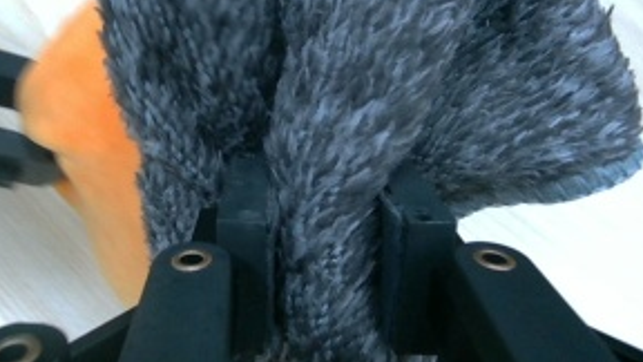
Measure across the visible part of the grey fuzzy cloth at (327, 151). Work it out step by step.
Real size ≈ 9.6 cm
Opposite edges: (141, 151), (641, 151)
Size in the image = 641 - 141 = 500 px
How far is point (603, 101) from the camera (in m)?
0.092
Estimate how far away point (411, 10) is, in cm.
7.5
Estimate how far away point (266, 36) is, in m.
0.084
